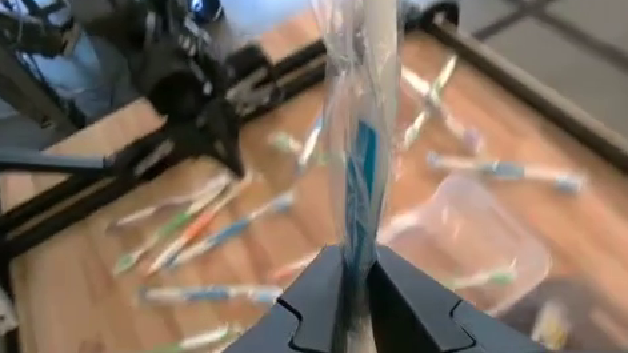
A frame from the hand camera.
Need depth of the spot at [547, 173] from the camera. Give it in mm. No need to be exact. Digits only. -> 523
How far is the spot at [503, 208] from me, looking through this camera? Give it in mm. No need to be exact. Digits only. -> 515
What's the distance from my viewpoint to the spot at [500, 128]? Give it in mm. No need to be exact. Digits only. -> 583
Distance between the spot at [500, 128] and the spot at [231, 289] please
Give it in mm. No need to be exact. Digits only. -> 410
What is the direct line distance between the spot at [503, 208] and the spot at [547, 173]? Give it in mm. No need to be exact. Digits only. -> 72
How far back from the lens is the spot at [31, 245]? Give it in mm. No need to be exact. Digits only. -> 623
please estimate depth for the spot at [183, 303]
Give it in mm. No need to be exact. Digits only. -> 523
